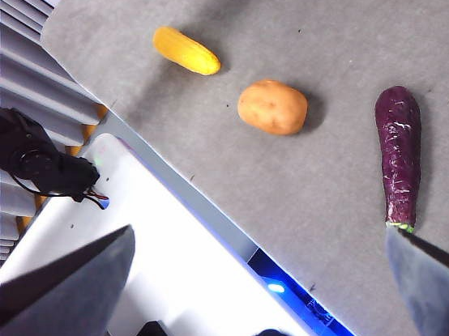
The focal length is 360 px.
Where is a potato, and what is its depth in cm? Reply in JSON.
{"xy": [273, 106], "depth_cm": 41.9}
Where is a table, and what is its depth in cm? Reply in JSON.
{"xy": [324, 19], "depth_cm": 48.6}
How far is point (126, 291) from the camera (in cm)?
50.4
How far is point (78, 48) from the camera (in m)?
0.701
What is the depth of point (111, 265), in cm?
10.9
